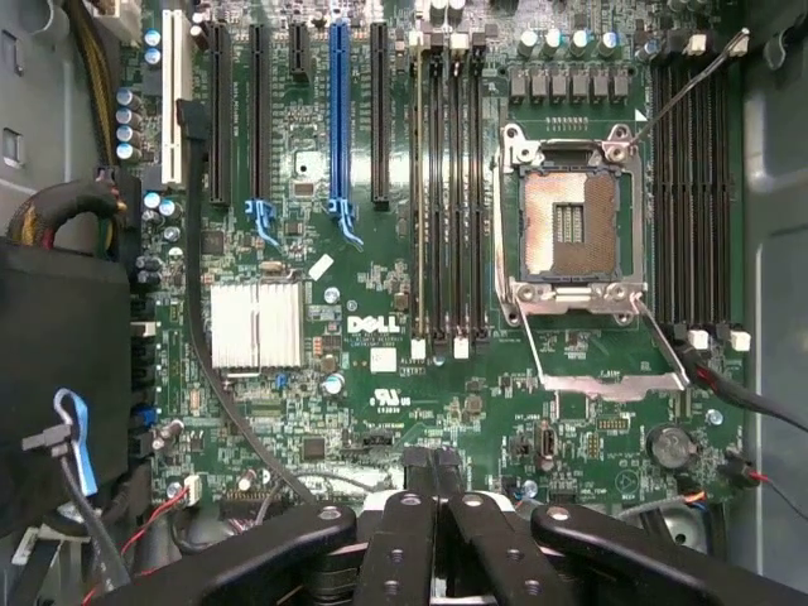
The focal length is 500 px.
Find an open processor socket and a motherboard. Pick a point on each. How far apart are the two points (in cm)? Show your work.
Open processor socket: at (571, 225), depth ≈ 25.4 cm
Motherboard: at (380, 278), depth ≈ 25.6 cm
Offset across the image ≈ 10.1 cm
Depth offset = 25.6 - 25.4 = 0.2 cm
Distance = sqrt(offset across the image^2 + depth offset^2) = sqrt(10.1^2 + 0.2^2) = 10.1 cm
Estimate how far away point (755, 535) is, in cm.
25.1
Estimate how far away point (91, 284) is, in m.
0.204
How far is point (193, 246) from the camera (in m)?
0.249
